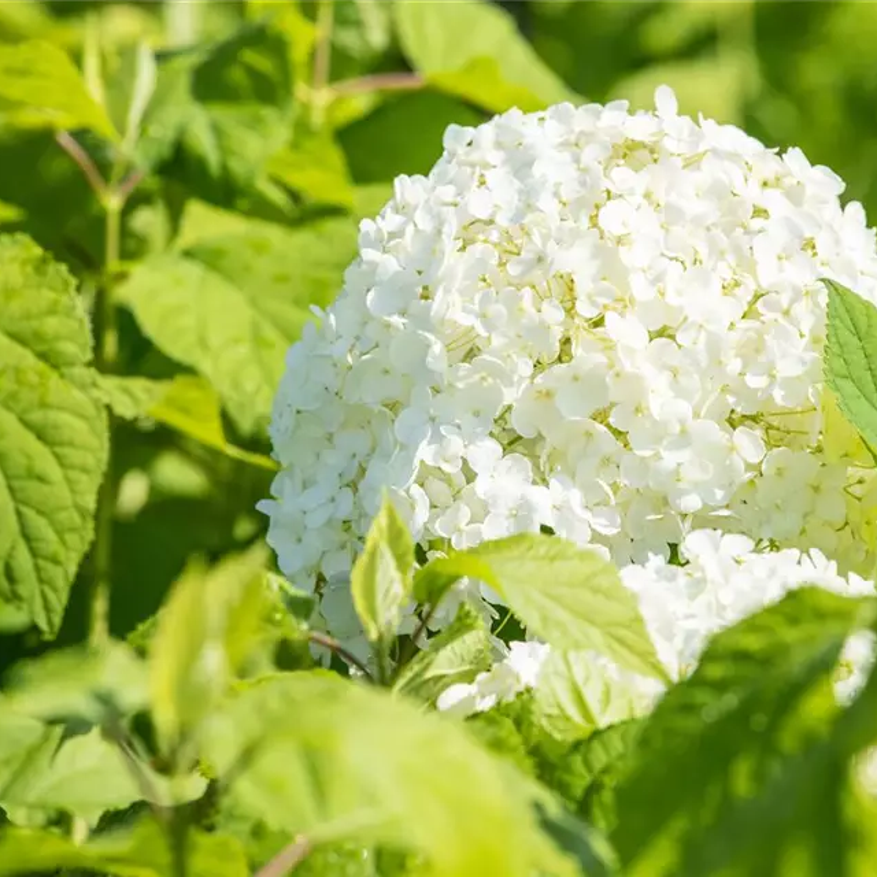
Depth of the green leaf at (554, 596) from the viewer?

0.614 meters

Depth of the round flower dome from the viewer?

0.728 meters

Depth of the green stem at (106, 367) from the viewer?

0.922 meters

